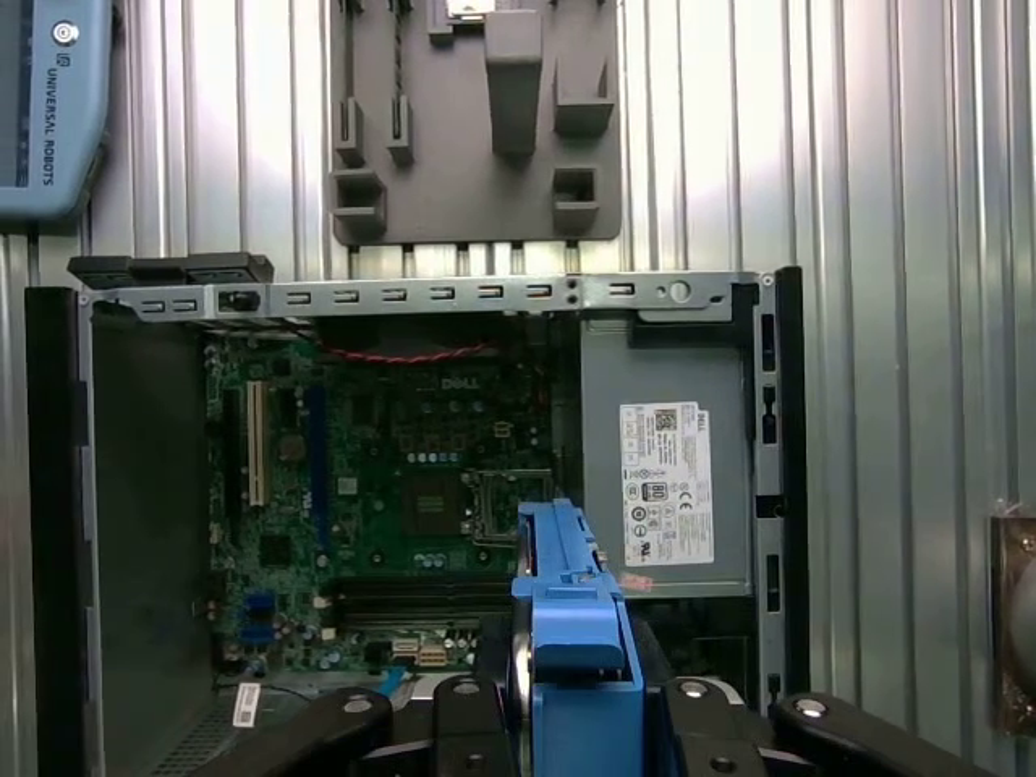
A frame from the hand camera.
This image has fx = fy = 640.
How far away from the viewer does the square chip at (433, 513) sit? 44.8 centimetres
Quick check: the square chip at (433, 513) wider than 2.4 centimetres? yep
